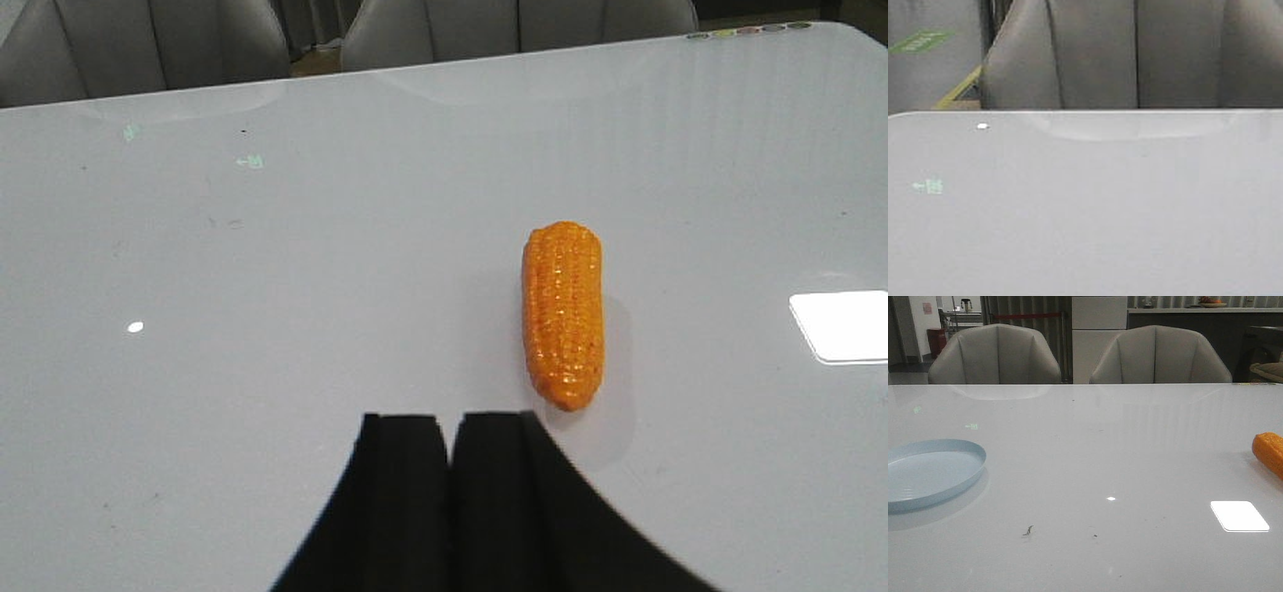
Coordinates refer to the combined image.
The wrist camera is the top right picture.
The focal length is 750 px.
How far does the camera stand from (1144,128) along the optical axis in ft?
2.827

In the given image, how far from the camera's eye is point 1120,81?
1.200 m

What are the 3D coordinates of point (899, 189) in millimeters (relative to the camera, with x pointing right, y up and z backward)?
(-173, -40, -708)

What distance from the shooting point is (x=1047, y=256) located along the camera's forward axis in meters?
0.563

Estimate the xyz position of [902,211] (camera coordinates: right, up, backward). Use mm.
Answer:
(-159, -56, -661)

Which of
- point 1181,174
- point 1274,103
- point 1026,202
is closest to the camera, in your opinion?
point 1026,202

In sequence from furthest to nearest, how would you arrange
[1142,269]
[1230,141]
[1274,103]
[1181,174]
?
[1274,103]
[1230,141]
[1181,174]
[1142,269]

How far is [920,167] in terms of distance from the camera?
2.502 ft

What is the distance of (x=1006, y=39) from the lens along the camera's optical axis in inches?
44.34

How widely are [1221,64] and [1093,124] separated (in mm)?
354

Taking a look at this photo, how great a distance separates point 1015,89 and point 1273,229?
590 millimetres

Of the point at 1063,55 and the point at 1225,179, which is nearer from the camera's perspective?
the point at 1225,179

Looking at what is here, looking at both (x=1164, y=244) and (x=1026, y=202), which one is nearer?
(x=1164, y=244)

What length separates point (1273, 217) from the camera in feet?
2.006

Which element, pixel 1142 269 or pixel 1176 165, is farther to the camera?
pixel 1176 165

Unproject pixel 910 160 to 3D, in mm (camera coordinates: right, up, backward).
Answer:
(-180, -14, -783)

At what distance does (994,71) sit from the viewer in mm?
1097

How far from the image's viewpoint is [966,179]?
2.385ft

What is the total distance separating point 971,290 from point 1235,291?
0.183 metres

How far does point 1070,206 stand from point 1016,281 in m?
0.138

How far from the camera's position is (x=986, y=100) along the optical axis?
1.089 meters

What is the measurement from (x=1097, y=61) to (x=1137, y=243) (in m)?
0.643

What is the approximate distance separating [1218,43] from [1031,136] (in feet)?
1.430
